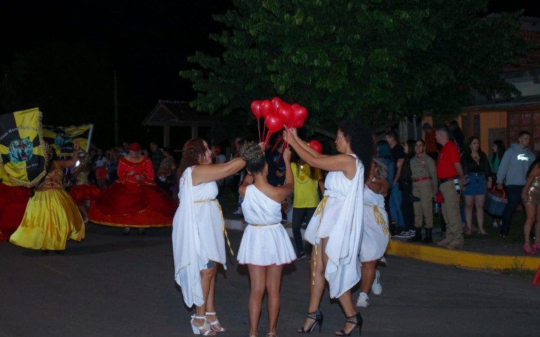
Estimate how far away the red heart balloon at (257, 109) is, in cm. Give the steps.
Edge pixels: (256, 100), (256, 118)
True size ~ 17.5 cm
Size in the image = 118 - 100 = 18 px
Focal length ~ 750 px
Distance from the camera = focal length * true size / size in the image = 750 * 17.5 / 18 = 729.2 cm
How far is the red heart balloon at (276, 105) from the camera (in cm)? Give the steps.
Edge pixels: (276, 96), (276, 112)
True size ~ 14.4 cm
Size in the image = 112 - 96 = 16 px
Distance from the camera = focal length * true size / size in the image = 750 * 14.4 / 16 = 675.0 cm
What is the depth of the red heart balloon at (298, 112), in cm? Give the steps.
Edge pixels: (298, 103), (298, 123)
True size ~ 18.2 cm
Size in the image = 123 - 103 = 20 px
Distance from the camera = focal length * true size / size in the image = 750 * 18.2 / 20 = 682.5 cm
